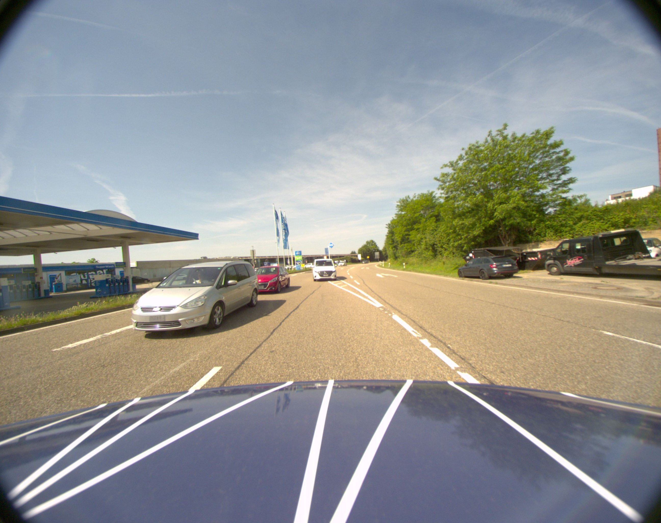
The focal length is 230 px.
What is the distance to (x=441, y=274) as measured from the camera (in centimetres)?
2060

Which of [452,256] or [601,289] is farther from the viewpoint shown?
[452,256]

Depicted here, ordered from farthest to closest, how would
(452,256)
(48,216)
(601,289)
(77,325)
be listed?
(452,256), (48,216), (601,289), (77,325)

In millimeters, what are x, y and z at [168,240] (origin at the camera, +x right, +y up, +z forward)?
(-16891, 2453, 23964)

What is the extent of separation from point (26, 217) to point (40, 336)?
1002 cm

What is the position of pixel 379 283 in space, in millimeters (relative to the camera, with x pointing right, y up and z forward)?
(3360, -1347, 16360)

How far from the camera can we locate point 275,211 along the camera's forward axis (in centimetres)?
3302

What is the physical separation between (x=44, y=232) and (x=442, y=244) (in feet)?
115

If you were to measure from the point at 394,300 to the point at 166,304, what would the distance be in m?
7.50

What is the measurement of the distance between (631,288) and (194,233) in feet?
101

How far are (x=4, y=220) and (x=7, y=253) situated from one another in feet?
65.7

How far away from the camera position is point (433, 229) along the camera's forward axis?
29461mm

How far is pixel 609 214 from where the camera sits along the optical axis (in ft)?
54.8

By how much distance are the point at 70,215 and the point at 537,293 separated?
24.5 meters

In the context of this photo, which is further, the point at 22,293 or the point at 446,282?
the point at 22,293

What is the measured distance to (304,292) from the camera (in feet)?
42.9

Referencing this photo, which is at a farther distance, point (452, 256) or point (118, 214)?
point (452, 256)

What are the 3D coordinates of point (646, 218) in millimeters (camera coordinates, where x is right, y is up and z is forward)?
(20943, 3048, 15430)

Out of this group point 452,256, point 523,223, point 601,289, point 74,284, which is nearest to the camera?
point 601,289

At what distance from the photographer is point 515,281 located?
42.9 feet

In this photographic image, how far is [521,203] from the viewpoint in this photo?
17756mm

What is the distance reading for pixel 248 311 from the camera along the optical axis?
27.8ft

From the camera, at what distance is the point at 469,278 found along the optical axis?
17.0 m
